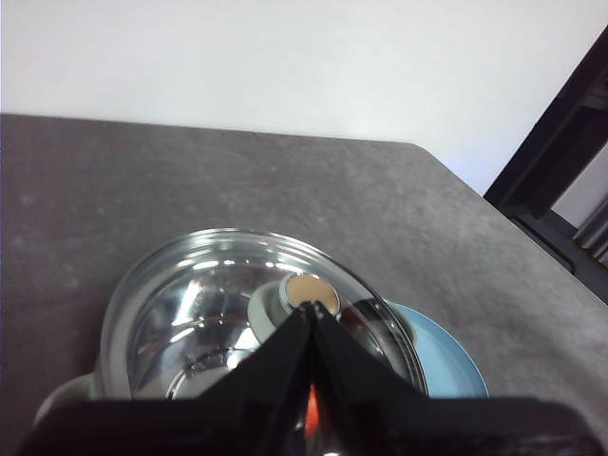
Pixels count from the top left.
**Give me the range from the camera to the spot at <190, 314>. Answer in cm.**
About 35.9 cm.

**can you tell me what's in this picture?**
a shiny round metal object with a pale round piece by it sits on a dark surface, with a blue round thing partly behind it and dark blurry gripper parts in front.

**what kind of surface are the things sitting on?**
they're on a dark grey, flat surface with a pale wall behind it.

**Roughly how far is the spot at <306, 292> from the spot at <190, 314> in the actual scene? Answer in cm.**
About 12.2 cm.

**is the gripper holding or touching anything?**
not that i can clearly see

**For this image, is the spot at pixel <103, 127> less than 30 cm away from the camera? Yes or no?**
No.

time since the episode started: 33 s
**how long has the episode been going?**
it's been going for 33 seconds.

